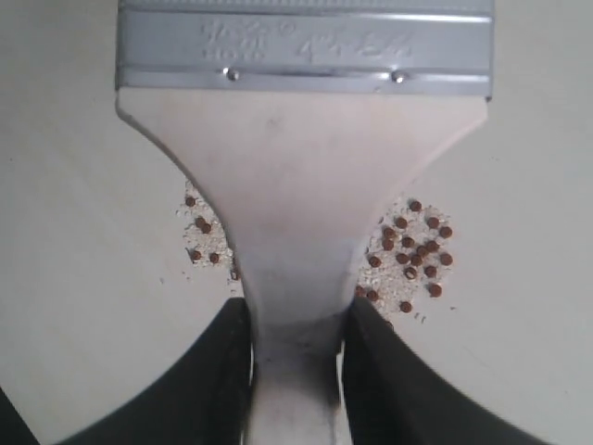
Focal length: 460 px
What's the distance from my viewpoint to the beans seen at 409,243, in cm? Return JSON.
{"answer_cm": 32.1}
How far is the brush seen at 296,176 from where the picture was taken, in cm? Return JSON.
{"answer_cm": 9.3}
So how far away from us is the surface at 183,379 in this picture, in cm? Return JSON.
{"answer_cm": 7.9}
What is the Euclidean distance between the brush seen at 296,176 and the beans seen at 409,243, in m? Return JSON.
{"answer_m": 0.244}
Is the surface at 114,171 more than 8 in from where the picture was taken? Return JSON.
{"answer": true}
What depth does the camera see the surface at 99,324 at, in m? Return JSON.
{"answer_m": 0.393}
